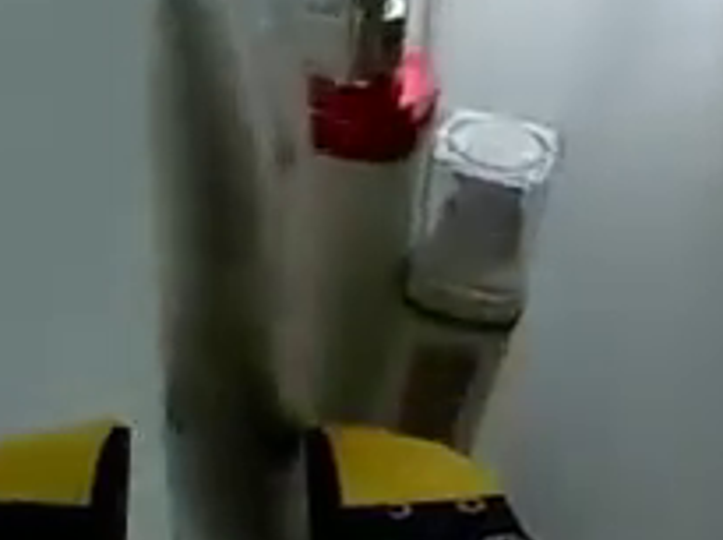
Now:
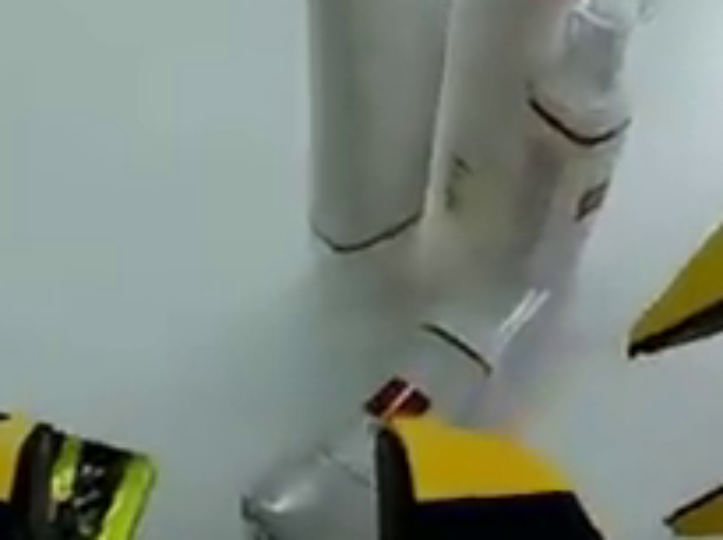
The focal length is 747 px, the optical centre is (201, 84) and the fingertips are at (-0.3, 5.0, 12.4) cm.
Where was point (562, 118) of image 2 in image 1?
[455, 309]
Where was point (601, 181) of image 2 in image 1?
[501, 358]
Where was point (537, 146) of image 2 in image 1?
[426, 354]
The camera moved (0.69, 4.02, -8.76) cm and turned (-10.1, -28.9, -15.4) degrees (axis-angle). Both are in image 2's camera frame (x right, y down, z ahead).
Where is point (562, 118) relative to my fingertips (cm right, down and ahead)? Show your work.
Same point in image 1: (455, 309)
Lens distortion: noticeable, but triangulation still works here
Without the rotation = (455, 309) rotated by (10.1, 28.9, 15.4) degrees = (893, 359)
Shift in x = 893 - 562 = 331 px
Pixels from centre = 893 - 201 = 692 px
Depth = (focal length · move right - pixels from centre · move ahead) / shift = (747 · 0.69 - 692 · (-8.76)) / 331 = (515.43 - (-6061.92)) / 331 = 6577.35 / 331 = 19.9 cm
Right of the camera ≈ 10.5 cm
Down from the camera ≈ 1.0 cm
From the fingertips = (right, down, depth) - fingertips = (10.5, 1.0, 19.9) - (-0.3, 5.0, 12.4) = (10.8, -4.0, 7.5) cm
Between the fingers? no
